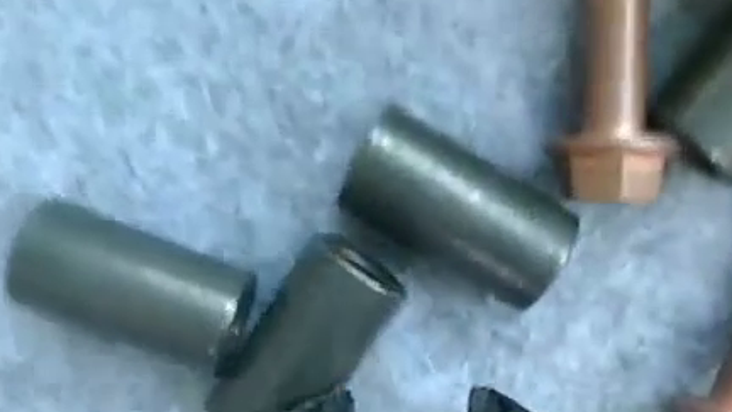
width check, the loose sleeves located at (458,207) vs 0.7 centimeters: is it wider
Yes
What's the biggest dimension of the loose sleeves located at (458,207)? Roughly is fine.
3 centimeters
